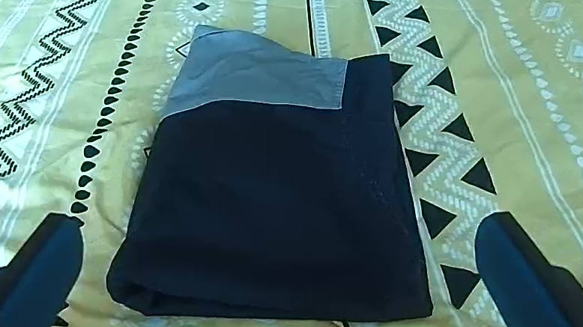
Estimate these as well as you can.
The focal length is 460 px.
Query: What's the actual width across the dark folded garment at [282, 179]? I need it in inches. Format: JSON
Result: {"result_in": 9.9}
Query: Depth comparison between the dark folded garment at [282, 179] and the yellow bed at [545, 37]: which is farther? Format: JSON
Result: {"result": "yellow bed"}
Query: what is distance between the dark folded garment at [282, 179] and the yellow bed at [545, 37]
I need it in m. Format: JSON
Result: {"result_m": 0.438}
